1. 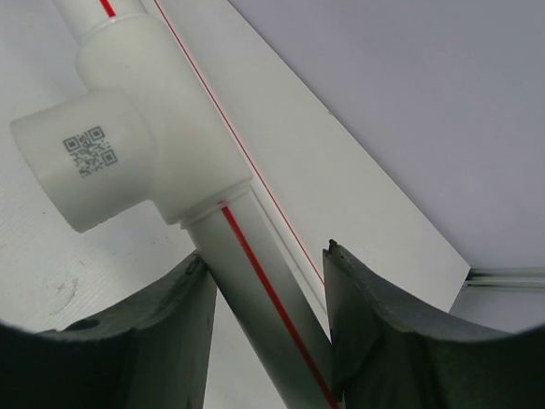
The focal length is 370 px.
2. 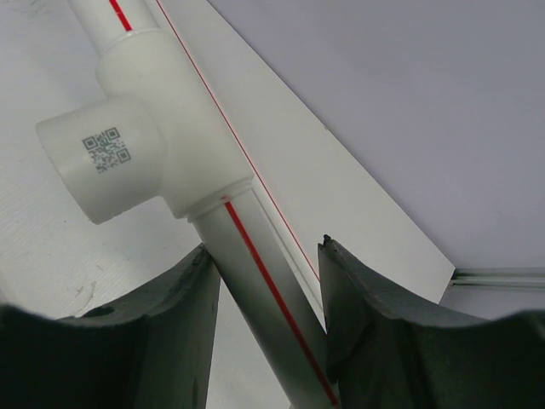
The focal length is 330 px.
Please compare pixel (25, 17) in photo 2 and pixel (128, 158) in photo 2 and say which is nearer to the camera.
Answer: Pixel (128, 158) in photo 2
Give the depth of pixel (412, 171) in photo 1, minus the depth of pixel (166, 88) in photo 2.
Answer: 50.6 centimeters
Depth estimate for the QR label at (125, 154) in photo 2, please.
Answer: Approximately 10.3 centimeters
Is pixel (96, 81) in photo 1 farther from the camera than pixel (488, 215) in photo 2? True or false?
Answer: False
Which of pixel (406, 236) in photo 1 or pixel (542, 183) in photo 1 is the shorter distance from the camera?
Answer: Pixel (542, 183) in photo 1
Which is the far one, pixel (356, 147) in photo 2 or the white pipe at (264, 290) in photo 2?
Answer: Pixel (356, 147) in photo 2
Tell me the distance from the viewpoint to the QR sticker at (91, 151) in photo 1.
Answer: Approximately 10.0 centimeters
